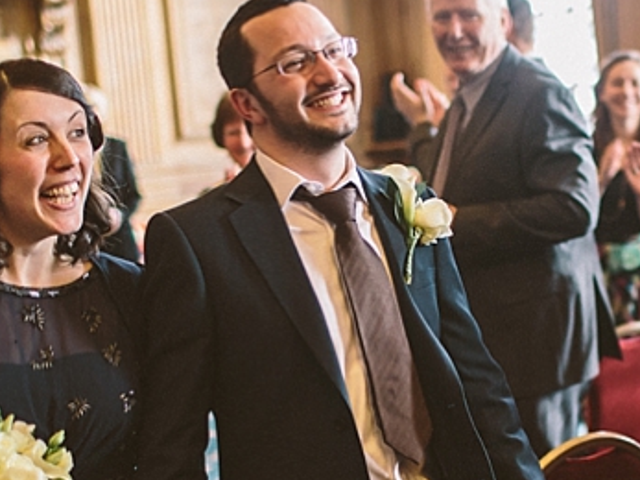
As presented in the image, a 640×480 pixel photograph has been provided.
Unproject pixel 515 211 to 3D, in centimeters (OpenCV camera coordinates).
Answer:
(53, -8, 363)

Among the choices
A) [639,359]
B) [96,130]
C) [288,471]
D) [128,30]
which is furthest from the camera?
[128,30]

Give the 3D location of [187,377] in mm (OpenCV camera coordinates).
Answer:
(-212, 222, 2188)

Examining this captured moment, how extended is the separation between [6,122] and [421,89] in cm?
254

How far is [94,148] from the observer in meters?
2.62

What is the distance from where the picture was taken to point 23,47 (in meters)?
11.7

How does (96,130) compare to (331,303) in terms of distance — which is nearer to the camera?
(331,303)

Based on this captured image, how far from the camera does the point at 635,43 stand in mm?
9614

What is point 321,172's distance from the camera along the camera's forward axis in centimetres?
233

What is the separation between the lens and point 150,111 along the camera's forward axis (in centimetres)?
1229

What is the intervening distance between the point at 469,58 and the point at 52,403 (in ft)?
6.42

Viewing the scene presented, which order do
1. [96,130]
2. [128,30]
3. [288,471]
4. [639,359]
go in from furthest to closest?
1. [128,30]
2. [639,359]
3. [96,130]
4. [288,471]

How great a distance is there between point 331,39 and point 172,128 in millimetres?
10166

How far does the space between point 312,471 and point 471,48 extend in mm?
1987

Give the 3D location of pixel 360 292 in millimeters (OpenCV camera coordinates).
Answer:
(68, 88, 2242)

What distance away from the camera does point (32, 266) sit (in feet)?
8.06

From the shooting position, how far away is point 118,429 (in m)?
2.35

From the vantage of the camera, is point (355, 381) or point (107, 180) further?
point (107, 180)

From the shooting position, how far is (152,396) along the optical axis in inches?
88.2

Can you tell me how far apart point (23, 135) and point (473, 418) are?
0.93m

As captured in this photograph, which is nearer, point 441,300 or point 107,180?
point 441,300

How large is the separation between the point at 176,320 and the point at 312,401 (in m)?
0.26

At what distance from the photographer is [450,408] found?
220cm
